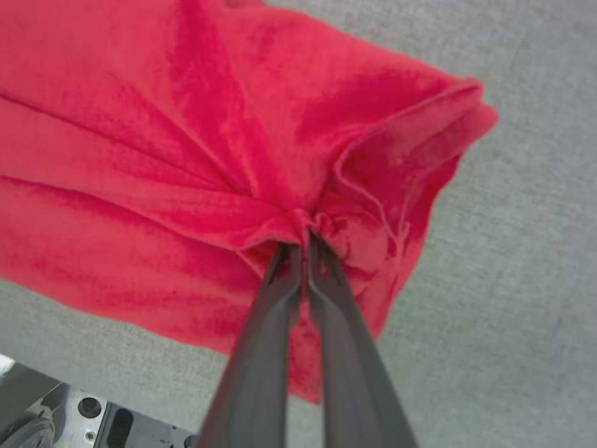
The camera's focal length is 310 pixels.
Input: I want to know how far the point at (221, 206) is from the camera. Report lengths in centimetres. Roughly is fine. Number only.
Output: 10
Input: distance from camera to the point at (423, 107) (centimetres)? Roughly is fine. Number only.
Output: 9
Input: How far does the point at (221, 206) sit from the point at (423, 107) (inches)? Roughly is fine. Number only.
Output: 3
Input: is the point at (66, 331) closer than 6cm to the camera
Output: No.
